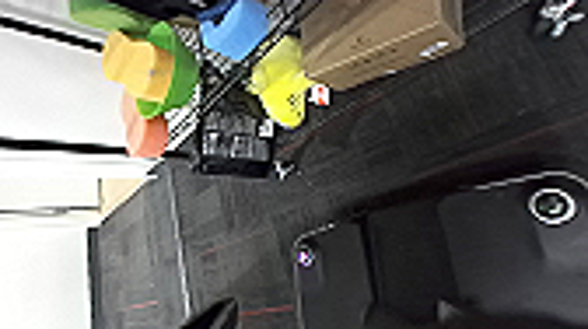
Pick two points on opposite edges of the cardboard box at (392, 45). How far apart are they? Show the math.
Physical size ≈ 35.5 cm
Edges: (302, 45), (463, 45)
Size in the image = 463 - 302 = 161 px
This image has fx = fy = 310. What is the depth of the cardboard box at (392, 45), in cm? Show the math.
Distance = focal length × physical size / size in the image = 310 × 35.5 / 161 = 68.4 cm
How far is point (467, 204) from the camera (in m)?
0.582
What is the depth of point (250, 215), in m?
1.449
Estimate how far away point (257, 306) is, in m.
1.388
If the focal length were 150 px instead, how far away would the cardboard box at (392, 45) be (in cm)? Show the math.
Distance = focal length × physical size / size in the image = 150 × 35.5 / 161 = 33.1 cm
